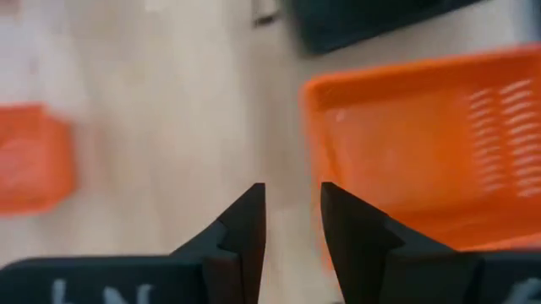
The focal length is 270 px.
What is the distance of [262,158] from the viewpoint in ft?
1.137

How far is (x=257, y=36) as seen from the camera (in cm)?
35.8

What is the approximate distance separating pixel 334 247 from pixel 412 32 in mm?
388

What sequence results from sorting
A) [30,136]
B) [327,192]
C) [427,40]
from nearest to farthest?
[327,192]
[30,136]
[427,40]

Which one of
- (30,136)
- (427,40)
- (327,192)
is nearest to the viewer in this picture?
(327,192)

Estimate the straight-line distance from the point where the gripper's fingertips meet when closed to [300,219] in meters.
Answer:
0.246

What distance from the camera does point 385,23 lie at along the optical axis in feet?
1.208

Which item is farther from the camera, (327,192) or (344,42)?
(344,42)

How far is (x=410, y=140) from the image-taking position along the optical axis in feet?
1.122

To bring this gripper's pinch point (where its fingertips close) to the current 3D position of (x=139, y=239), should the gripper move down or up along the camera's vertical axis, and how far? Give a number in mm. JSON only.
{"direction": "down", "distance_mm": 85}

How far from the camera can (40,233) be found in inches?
12.42

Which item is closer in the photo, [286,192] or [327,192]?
[327,192]

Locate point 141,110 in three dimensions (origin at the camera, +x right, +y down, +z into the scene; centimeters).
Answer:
(-15.8, -5.2, 33.7)

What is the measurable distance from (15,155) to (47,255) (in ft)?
0.398

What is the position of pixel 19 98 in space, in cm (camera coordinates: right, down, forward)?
(-29.9, -6.5, 32.5)

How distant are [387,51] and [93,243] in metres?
0.446

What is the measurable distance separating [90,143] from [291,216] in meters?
0.260

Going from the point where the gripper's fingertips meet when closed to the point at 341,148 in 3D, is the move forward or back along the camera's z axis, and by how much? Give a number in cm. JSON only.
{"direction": "forward", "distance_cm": 22.9}

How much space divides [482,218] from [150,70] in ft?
1.428

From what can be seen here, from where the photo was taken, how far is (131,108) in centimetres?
33.6

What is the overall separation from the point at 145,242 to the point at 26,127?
0.613ft

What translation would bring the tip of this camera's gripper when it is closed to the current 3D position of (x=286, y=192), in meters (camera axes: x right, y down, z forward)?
(0.010, 0.031, 0.237)

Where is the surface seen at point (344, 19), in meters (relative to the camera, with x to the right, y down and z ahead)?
(0.100, -0.178, 0.364)

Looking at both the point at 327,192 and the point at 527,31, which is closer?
the point at 327,192

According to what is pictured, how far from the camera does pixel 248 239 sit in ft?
0.212

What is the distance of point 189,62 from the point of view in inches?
13.65

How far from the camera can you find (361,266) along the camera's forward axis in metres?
0.072
